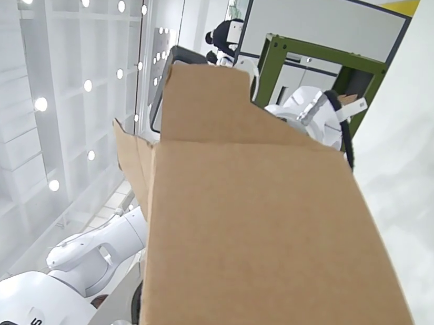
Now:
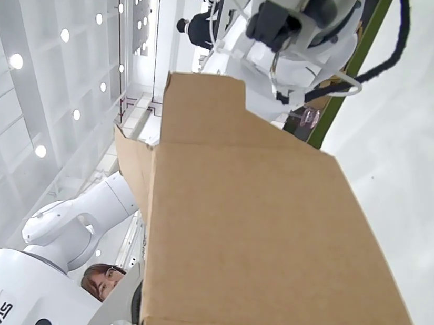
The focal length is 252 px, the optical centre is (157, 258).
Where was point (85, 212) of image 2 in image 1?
[105, 243]
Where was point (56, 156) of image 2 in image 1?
[68, 191]
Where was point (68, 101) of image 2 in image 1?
[84, 143]
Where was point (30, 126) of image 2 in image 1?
[47, 162]
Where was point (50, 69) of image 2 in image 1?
[71, 113]
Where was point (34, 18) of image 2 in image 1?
[61, 68]
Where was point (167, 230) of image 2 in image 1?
moved
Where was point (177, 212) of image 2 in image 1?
moved
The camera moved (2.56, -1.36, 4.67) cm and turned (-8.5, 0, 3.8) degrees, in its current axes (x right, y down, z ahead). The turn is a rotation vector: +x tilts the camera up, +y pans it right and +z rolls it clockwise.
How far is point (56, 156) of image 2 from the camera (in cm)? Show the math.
Same point in image 1: (68, 191)
Lens distortion: small
With the camera's turn undone = (68, 191) rotated by (8.5, 0, -3.8) degrees = (58, 156)
Shift in x = 58 - 56 = 2 px, too small to triangulate
Depth ≈ 555.4 cm
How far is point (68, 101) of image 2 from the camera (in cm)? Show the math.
Same point in image 1: (84, 143)
Lens distortion: too large to triangulate
Depth ≈ 539.3 cm
